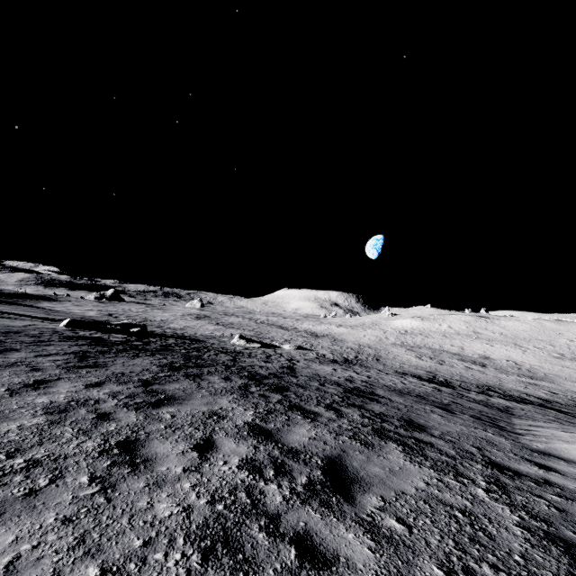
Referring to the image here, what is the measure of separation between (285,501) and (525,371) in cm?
4493

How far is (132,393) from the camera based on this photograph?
21.3 ft

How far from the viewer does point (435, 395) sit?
1485 centimetres

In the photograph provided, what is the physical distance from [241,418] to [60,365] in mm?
6031

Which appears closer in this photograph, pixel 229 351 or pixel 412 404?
pixel 412 404

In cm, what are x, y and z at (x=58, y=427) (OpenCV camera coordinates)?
(-336, 204, 420)

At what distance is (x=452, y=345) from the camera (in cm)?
5216

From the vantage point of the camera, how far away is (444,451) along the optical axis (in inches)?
205

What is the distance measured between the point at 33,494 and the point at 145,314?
7373cm

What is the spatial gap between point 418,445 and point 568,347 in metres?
62.2

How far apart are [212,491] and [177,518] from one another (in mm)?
531

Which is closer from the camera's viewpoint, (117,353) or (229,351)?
(117,353)

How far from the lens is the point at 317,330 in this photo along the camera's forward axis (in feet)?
227

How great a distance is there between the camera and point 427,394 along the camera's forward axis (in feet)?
48.2

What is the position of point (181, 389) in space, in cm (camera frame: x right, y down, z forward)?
(-278, 264, 752)

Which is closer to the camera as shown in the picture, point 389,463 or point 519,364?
point 389,463

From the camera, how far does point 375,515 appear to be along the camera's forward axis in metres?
3.01

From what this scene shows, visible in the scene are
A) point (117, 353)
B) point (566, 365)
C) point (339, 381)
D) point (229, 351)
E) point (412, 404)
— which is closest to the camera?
point (412, 404)

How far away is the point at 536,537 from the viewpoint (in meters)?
2.92

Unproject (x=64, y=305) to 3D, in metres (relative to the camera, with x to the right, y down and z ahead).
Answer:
(-55.82, 4.38, 71.88)

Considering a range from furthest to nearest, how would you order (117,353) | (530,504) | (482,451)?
1. (117,353)
2. (482,451)
3. (530,504)

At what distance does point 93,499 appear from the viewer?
2.74 meters

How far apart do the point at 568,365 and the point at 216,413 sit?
5205 centimetres
